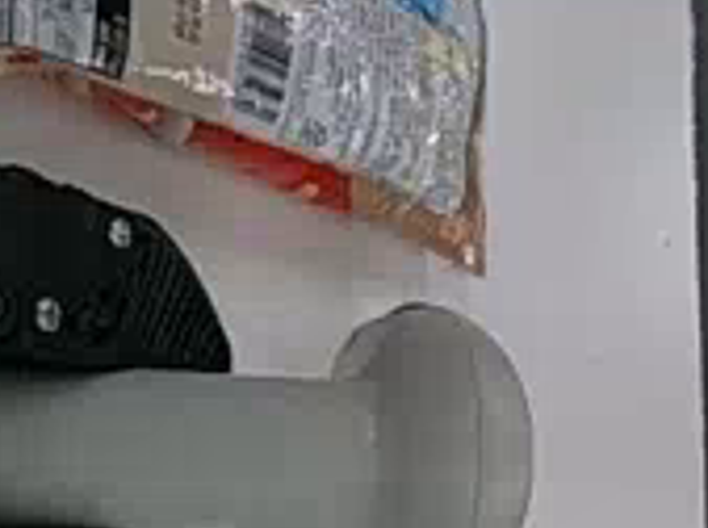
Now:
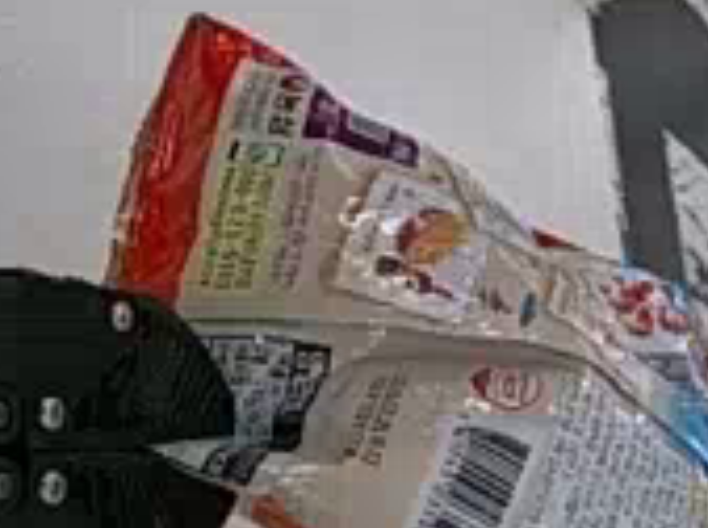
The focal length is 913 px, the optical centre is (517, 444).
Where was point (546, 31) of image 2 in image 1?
out of view
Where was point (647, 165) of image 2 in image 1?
out of view
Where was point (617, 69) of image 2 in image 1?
out of view
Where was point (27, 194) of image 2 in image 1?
out of view
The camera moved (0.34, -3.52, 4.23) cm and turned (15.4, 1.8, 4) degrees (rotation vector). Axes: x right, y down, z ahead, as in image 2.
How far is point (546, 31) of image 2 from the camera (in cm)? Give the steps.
Same point in image 1: out of view, so can't triangulate
Depth ≈ 62.0 cm
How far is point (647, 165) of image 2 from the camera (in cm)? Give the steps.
Same point in image 1: out of view, so can't triangulate
Depth ≈ 267.7 cm
